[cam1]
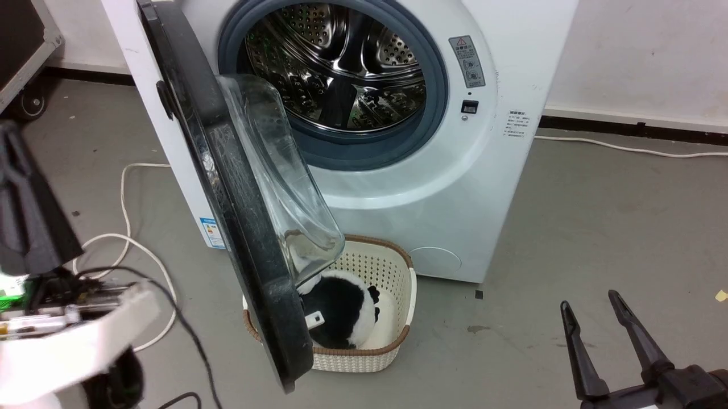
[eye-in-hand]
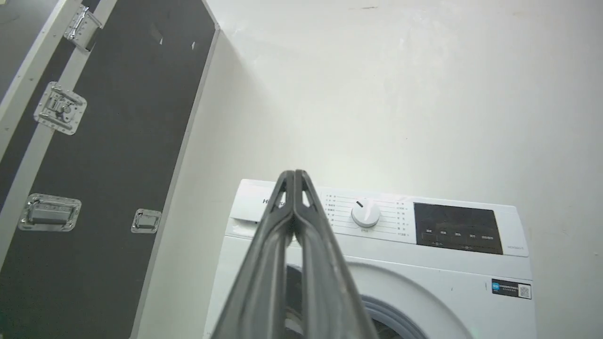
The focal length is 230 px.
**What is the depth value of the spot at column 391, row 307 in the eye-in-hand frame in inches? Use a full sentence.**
The camera depth at the spot at column 391, row 307 in the eye-in-hand frame is 16.5 in.

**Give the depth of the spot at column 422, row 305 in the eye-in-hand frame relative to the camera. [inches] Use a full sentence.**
The range from the camera to the spot at column 422, row 305 in the eye-in-hand frame is 16.2 in.

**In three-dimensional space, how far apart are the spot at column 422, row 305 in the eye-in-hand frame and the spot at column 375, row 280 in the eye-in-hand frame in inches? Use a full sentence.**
The actual distance between the spot at column 422, row 305 in the eye-in-hand frame and the spot at column 375, row 280 in the eye-in-hand frame is close to 3.6 in.

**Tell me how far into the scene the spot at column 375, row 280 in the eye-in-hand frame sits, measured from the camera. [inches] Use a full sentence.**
In camera coordinates, the spot at column 375, row 280 in the eye-in-hand frame has a depth of 17.0 in.

